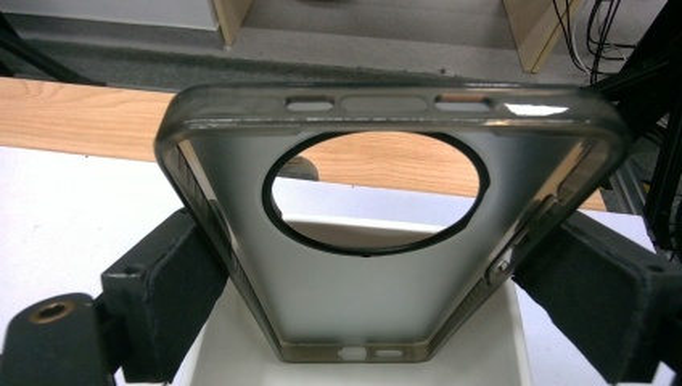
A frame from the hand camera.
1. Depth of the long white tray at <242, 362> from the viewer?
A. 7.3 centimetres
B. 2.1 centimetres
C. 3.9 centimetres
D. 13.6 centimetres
D
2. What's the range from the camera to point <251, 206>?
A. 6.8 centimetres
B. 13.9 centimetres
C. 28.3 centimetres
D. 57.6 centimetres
A
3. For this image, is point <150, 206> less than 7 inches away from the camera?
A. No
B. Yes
A
